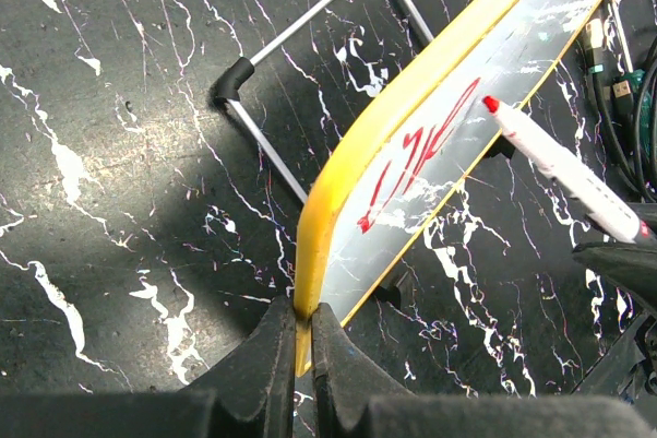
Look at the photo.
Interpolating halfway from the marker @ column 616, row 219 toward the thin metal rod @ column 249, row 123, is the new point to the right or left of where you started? Left
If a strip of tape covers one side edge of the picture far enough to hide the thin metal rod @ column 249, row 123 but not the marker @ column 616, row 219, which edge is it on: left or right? Left
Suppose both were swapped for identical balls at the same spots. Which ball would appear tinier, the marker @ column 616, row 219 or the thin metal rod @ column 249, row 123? The thin metal rod
